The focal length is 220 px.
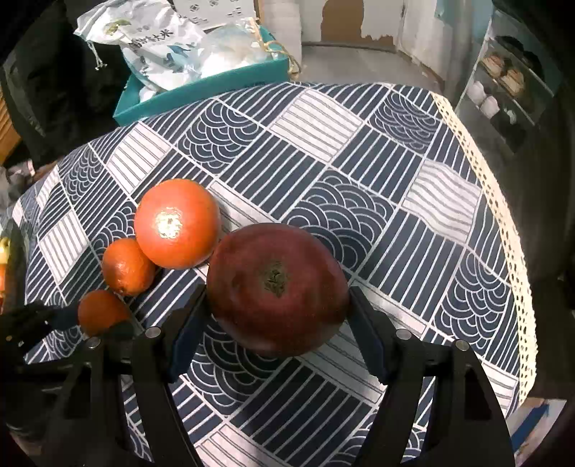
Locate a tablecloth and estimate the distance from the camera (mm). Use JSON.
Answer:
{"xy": [359, 172], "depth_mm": 187}

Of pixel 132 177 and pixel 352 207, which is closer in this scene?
pixel 352 207

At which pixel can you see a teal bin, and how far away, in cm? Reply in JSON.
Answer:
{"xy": [201, 89], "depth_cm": 31.4}

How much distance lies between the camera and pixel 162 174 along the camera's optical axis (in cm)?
20.5

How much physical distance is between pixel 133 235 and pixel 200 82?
0.28m

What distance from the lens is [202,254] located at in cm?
14.4

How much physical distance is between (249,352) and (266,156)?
6.62 inches

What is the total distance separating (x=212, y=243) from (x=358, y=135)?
17.3 centimetres

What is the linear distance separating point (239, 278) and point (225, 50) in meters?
0.44

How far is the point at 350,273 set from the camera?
0.512ft

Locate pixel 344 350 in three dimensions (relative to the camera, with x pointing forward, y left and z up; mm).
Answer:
(134, -46, -82)

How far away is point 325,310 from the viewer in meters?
0.09

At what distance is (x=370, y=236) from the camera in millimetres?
164

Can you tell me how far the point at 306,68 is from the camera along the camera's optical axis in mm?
926

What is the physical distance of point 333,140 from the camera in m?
0.20

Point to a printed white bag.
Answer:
(159, 43)

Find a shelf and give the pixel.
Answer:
(511, 89)

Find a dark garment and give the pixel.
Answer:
[54, 83]

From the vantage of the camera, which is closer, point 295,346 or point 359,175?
point 295,346

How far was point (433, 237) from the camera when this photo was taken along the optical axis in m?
0.15

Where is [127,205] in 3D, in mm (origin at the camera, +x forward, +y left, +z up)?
(196, 161, 28)

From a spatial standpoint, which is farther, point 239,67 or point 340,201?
point 239,67
